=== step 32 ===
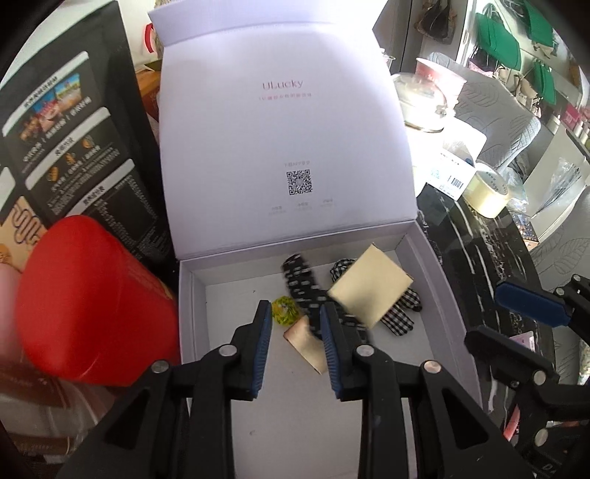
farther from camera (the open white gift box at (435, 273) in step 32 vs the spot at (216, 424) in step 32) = The open white gift box at (435, 273) in step 32
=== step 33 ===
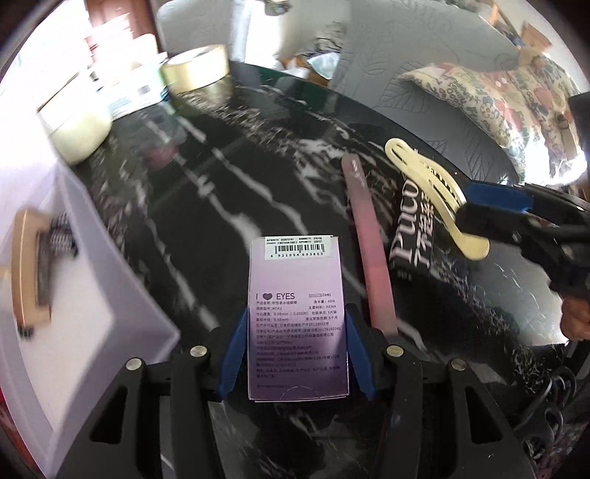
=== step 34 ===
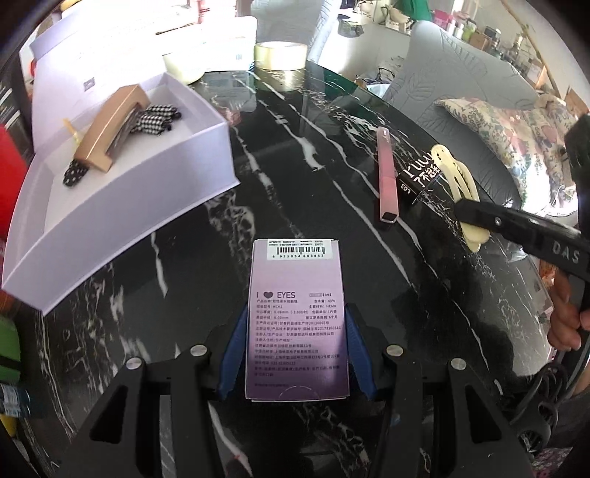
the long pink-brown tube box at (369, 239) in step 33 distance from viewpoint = 0.13 m
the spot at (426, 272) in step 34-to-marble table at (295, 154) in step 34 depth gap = 0.05 m
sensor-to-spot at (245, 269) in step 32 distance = 0.21 m
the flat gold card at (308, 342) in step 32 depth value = 0.16 m
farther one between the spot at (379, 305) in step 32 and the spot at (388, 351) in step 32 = The spot at (388, 351) in step 32
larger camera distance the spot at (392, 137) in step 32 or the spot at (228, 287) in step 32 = The spot at (228, 287) in step 32
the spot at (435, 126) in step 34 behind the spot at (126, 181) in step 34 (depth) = 0.25 m
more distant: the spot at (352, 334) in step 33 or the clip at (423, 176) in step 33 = The clip at (423, 176) in step 33
